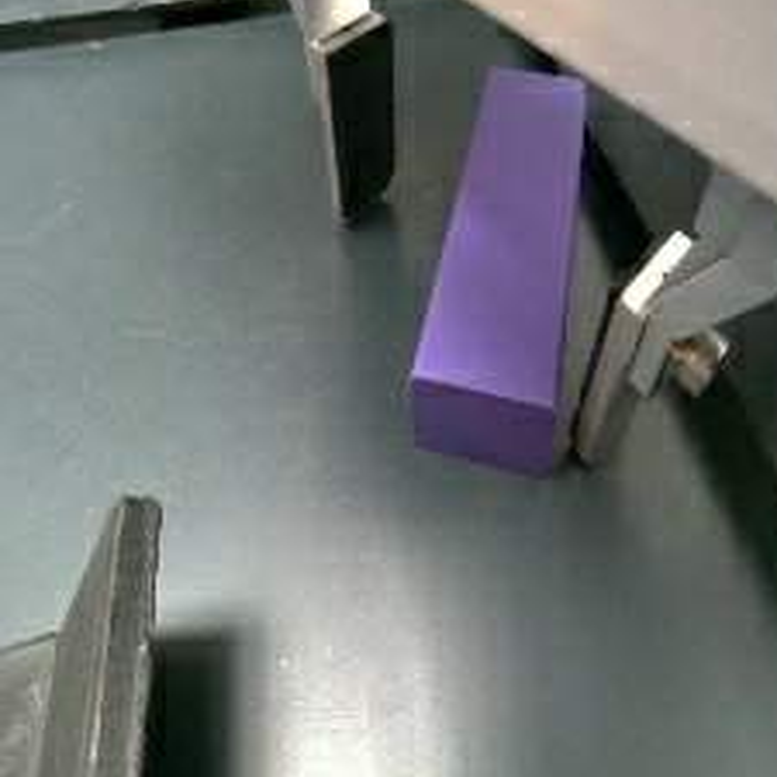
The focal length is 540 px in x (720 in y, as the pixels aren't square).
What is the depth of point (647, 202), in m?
0.15
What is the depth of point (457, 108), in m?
0.20
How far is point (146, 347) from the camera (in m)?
0.15
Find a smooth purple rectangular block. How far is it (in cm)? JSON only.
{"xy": [485, 374], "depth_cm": 11.6}
